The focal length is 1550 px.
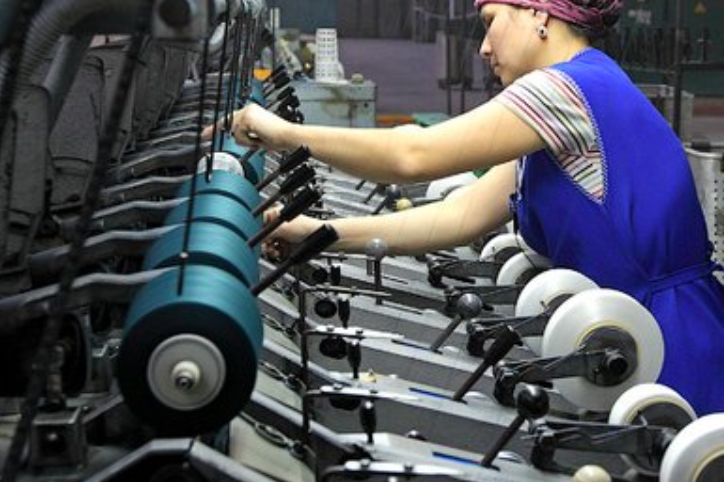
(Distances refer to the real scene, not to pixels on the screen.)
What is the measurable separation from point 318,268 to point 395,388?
1.15 meters

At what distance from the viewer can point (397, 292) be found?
14.1ft

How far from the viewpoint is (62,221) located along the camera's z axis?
3039 mm

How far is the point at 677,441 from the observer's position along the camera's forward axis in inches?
73.8

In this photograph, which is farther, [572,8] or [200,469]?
[572,8]

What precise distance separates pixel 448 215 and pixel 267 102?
2.51 meters

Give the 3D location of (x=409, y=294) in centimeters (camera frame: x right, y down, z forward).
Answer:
(13, 15, 432)

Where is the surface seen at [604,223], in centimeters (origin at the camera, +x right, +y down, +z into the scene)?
(42, -3, 270)

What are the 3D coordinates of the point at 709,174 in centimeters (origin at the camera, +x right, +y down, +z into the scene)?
(134, -26, 601)

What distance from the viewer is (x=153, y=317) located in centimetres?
155

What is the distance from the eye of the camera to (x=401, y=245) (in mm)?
3285

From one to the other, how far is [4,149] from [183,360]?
0.39m

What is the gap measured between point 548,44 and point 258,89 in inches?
142

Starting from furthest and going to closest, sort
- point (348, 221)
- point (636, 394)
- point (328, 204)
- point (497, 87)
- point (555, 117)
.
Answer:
point (497, 87), point (328, 204), point (348, 221), point (555, 117), point (636, 394)

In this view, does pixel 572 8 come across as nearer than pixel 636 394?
No

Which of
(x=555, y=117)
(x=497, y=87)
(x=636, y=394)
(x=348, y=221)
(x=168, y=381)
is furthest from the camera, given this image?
(x=497, y=87)

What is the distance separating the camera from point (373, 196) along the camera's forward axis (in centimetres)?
616

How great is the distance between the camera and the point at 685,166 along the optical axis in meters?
2.70

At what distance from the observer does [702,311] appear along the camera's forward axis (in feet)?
8.81

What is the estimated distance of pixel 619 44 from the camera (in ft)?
41.7

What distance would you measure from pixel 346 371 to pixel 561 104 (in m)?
1.02

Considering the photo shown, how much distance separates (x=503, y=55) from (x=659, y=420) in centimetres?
90

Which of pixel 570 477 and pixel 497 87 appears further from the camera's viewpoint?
pixel 497 87
